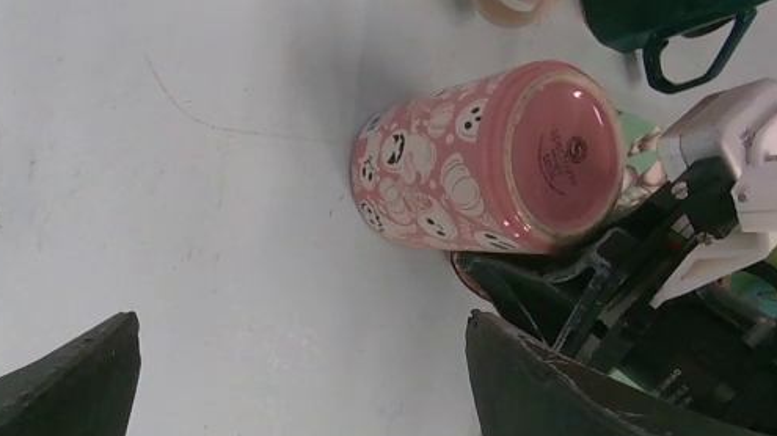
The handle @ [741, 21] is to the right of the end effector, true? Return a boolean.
True

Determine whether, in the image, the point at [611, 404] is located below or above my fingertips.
Below

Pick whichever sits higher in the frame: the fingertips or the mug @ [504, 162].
The mug @ [504, 162]

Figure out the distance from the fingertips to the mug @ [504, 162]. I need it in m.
0.145m

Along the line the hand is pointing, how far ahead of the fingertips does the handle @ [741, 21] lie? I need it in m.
0.269m

